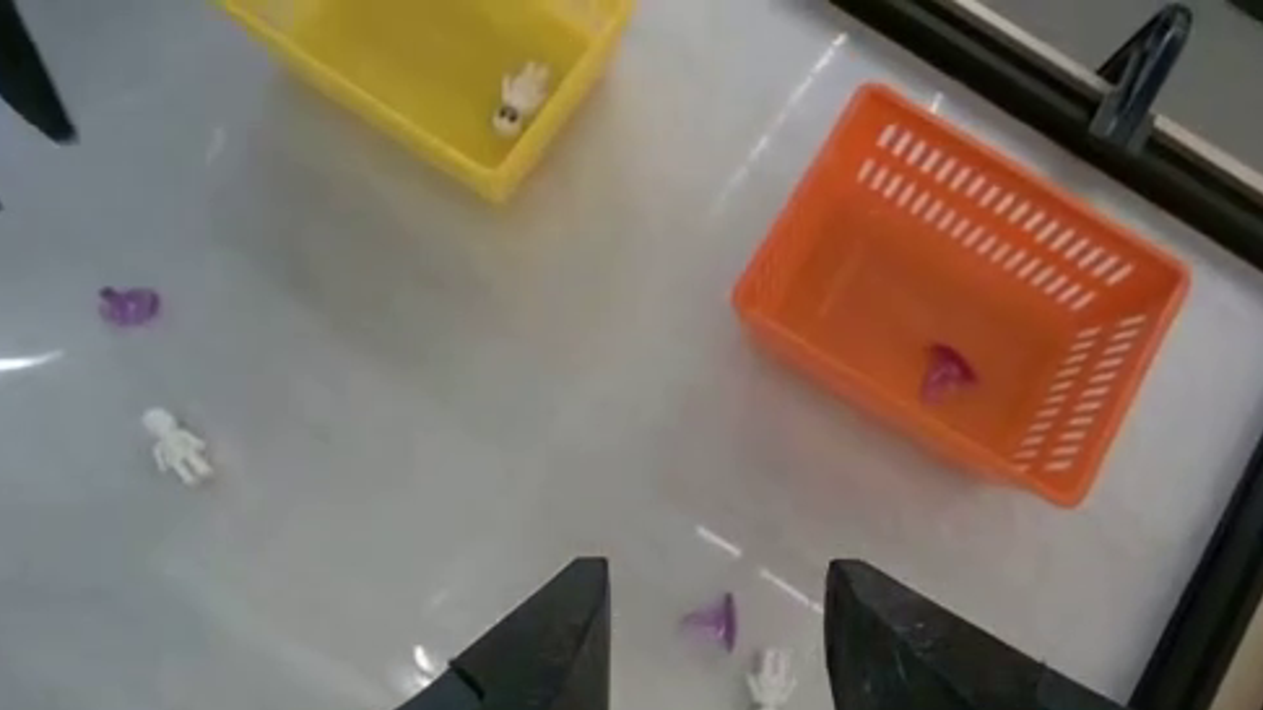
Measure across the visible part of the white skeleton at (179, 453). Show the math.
Physical size: about 3.2 cm
Edge pixels: (166, 412), (190, 484)
Apparent size = sqrt((190 - 166)^2 + (484 - 412)^2) = 76 px
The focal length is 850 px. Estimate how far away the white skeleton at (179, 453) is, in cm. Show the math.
Depth = focal length * physical size / apparent size = 850 * 3.2 / 76 = 35.8 cm
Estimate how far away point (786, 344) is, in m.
0.325
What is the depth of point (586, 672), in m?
0.080
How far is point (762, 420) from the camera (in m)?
0.368
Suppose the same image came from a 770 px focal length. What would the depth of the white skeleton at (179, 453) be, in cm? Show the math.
Depth = focal length * physical size / apparent size = 770 * 3.2 / 76 = 32.4 cm
